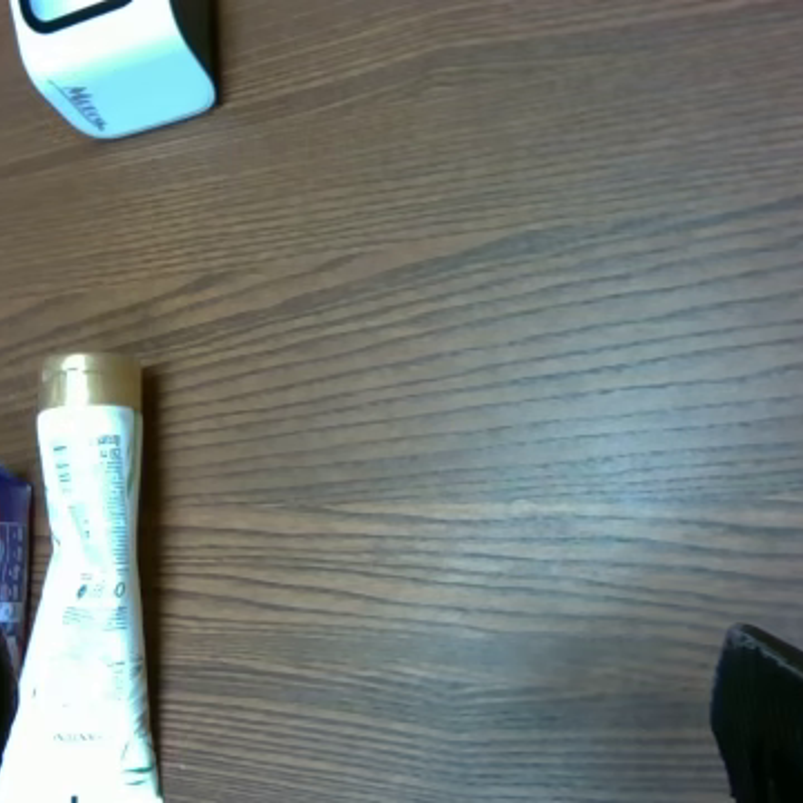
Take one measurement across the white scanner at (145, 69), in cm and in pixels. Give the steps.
Physical size ~ 9.3 cm
Opposite edges: (27, 69), (210, 69)
Size in the image = 210 - 27 = 183 px
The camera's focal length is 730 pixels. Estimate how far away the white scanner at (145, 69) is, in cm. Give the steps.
Distance = focal length * physical size / size in the image = 730 * 9.3 / 183 = 37.1 cm
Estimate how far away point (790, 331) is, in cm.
28.0
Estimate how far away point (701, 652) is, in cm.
26.9
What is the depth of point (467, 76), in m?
0.347
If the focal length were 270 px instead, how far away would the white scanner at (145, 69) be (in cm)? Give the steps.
Distance = focal length * physical size / size in the image = 270 * 9.3 / 183 = 13.7 cm
